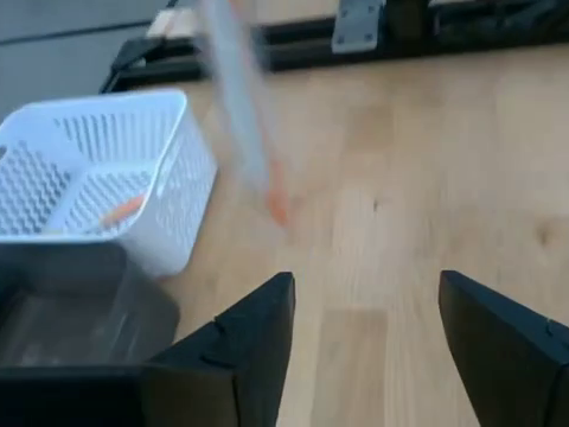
Robot, is the white basket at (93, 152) under 20 centimetres from your finger tips? Write 1 for yes and 0 for no.

0

